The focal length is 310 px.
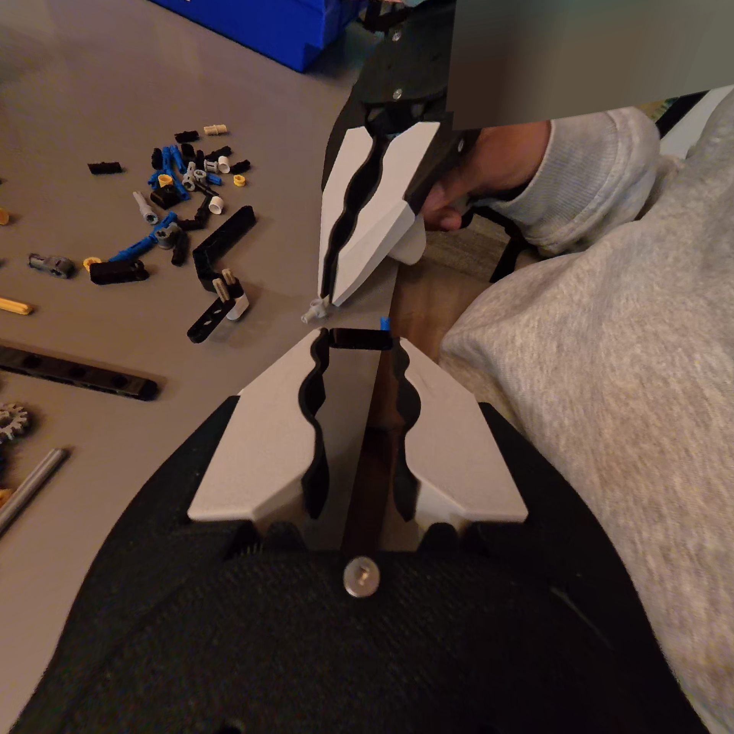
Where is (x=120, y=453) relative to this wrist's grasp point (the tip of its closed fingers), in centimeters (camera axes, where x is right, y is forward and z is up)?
(-10.0, -2.7, -4.9)

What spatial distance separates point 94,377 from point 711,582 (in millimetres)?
232

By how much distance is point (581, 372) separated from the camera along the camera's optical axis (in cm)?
14.1

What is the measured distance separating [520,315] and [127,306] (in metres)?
0.196

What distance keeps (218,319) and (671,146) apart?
0.902 metres

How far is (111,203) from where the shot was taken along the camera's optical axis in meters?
0.179

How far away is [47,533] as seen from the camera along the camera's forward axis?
108mm

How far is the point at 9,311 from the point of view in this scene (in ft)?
0.451

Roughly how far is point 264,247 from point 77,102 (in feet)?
0.547

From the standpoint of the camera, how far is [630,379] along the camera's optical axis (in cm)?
14.0

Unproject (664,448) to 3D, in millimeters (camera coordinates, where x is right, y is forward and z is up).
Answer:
(114, 118, -31)

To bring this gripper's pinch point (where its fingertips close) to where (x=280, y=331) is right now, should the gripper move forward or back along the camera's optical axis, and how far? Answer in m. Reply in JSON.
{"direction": "forward", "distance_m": 0.020}

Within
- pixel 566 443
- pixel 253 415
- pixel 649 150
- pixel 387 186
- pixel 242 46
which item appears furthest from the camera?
pixel 242 46

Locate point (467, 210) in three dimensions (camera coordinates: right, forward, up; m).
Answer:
(0.079, 0.242, 0.123)

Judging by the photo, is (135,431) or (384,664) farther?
(135,431)

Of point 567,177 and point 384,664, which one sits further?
point 567,177

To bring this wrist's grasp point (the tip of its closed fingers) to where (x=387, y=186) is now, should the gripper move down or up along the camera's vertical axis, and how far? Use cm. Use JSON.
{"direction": "up", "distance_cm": 7.9}

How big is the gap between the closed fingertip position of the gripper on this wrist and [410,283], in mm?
101

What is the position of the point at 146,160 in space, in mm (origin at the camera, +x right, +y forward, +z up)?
(-145, 202, 136)

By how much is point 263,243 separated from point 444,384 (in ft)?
0.522

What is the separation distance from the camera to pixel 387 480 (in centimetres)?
15.6

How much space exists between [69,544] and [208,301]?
0.382 feet

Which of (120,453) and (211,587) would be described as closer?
(211,587)

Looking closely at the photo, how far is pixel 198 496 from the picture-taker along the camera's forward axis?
66 mm

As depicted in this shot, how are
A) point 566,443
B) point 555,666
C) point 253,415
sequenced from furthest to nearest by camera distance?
1. point 566,443
2. point 253,415
3. point 555,666

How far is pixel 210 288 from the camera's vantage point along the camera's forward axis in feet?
0.530

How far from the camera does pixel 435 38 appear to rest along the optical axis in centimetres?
15.7
